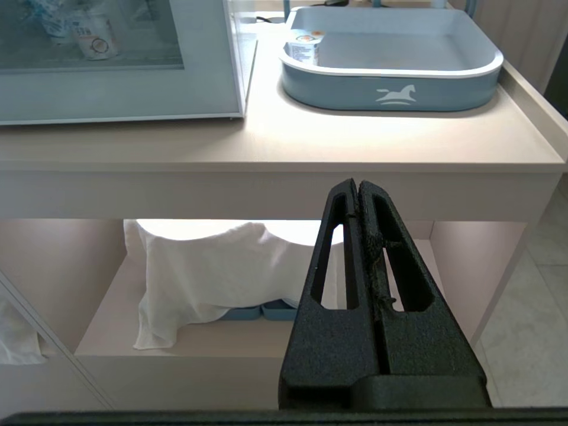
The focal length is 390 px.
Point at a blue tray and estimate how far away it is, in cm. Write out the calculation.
Position in the image: (395, 82)
Opposite edges: (280, 58), (503, 58)
Span in the image = 503 − 280 = 223 px
True span ≈ 32.5 cm
Distance from the camera = focal length × true span ÷ span in the image = 390 × 32.5 ÷ 223 = 56.8 cm
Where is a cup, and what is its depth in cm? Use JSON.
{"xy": [305, 47], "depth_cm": 59.0}
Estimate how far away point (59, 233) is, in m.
0.756
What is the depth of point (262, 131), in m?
0.514
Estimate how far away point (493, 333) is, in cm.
128.0
